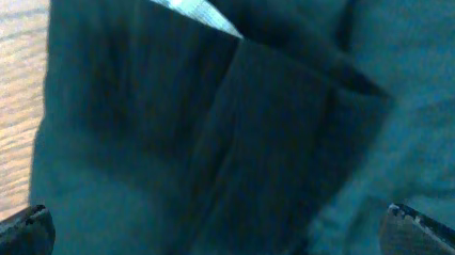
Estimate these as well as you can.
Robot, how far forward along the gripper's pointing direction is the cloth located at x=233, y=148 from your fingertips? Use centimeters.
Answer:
7.6 centimetres
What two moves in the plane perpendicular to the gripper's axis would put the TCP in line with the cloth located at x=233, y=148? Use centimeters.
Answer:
0.8 centimetres to the right, then 2.6 centimetres down
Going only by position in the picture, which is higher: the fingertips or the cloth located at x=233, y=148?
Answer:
the cloth located at x=233, y=148
